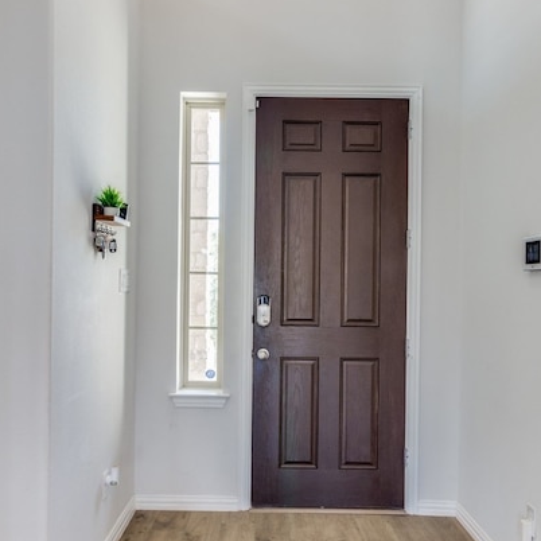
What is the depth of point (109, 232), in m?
2.65
